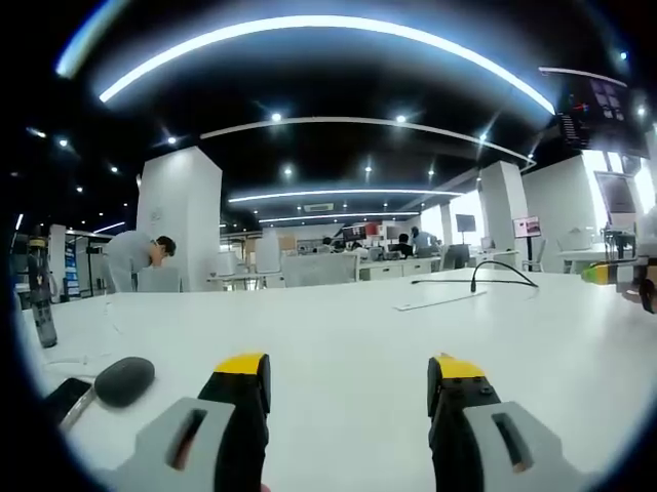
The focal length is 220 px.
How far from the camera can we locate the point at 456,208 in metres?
6.211

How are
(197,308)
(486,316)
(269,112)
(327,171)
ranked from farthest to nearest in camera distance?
(327,171) > (269,112) > (197,308) > (486,316)

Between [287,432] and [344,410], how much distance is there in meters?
0.059

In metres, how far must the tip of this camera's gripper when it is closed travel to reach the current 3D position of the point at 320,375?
0.159

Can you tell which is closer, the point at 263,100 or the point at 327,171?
the point at 263,100

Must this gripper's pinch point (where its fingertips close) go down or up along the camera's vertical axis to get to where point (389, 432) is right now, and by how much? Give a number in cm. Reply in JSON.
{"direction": "down", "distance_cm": 10.0}

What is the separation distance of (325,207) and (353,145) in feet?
7.407

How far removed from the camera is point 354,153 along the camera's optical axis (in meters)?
3.841

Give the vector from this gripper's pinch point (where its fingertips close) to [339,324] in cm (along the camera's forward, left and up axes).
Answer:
(32.6, 0.9, -10.5)

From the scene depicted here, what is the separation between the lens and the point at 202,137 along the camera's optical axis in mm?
2187

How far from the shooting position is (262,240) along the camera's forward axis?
2.341 metres

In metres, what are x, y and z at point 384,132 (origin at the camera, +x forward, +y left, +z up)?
(3.172, -0.662, 1.992)

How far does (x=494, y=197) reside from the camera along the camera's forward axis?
362.7 cm

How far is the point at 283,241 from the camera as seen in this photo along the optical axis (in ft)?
10.366

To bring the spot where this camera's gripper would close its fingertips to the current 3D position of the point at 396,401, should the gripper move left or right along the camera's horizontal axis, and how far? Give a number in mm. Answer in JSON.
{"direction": "right", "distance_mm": 55}

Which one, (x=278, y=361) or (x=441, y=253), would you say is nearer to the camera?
(x=278, y=361)

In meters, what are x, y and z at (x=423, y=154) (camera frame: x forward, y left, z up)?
(3.881, -1.601, 1.998)

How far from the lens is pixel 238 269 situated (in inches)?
99.03

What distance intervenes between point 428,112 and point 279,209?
426.0 cm

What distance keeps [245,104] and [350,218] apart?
4324 mm

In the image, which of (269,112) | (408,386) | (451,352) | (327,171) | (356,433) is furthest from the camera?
(327,171)

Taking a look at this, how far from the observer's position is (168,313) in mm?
518

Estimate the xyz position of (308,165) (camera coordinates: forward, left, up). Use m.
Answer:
(4.208, 0.748, 1.807)

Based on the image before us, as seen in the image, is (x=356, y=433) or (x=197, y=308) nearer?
(x=356, y=433)

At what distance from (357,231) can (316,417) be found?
17.549 ft

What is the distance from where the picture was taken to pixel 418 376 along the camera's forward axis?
0.704 feet

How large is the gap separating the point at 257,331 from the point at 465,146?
4482mm
